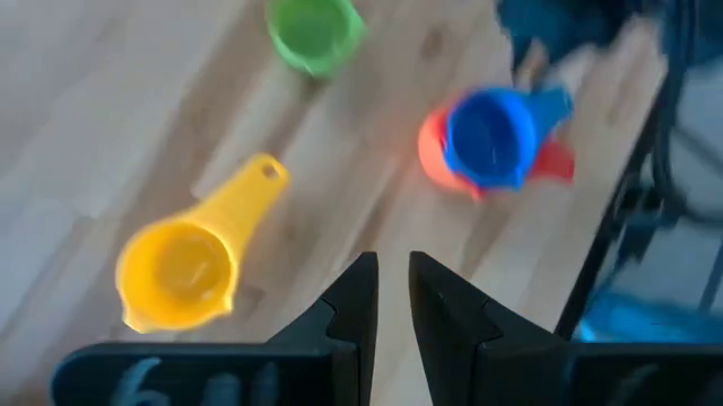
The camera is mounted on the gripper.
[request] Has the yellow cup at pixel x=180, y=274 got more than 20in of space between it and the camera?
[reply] nope
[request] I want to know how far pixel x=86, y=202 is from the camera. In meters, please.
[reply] 0.261m
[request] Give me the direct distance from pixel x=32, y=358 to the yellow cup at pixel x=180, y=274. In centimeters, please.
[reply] 10.9cm
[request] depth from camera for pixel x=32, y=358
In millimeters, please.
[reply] 251mm
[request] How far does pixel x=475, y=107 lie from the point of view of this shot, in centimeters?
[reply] 28.8cm
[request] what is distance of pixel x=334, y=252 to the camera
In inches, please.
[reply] 12.2in
